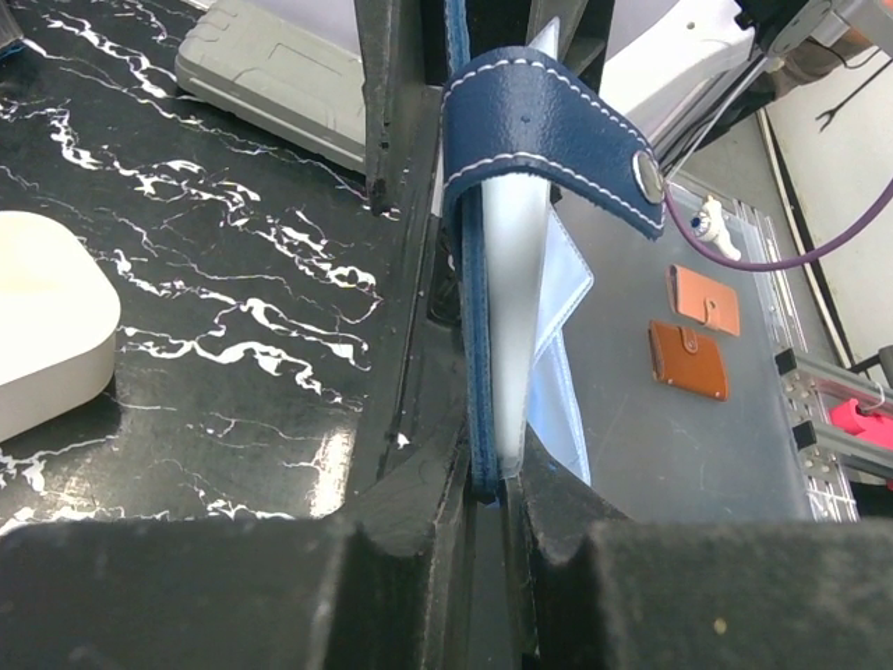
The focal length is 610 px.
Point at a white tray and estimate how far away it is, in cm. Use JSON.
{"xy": [14, 293], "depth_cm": 40.3}
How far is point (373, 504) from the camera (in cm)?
8.2
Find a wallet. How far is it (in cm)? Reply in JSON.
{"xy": [688, 362], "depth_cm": 69.8}
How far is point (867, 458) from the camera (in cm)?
76.0
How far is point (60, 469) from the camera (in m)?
0.370
